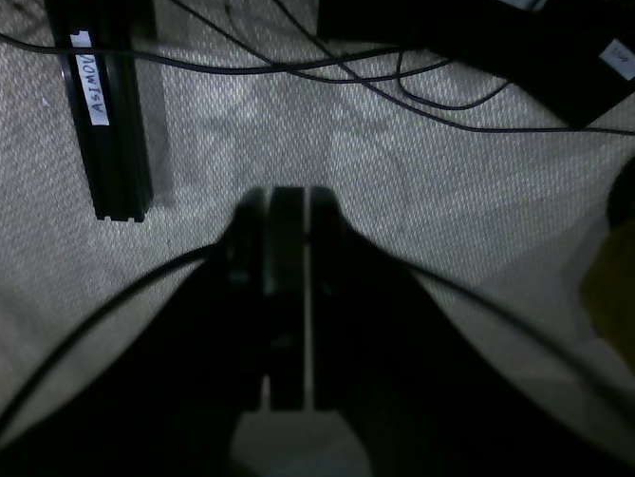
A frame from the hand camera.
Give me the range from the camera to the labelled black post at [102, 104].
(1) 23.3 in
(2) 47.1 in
(1)

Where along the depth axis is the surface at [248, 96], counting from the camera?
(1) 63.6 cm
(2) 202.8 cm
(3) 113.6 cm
(1)

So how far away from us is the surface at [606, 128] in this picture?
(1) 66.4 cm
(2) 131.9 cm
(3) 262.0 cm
(1)

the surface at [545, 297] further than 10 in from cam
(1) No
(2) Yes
(2)

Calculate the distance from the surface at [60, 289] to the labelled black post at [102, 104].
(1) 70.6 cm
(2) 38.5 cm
(2)

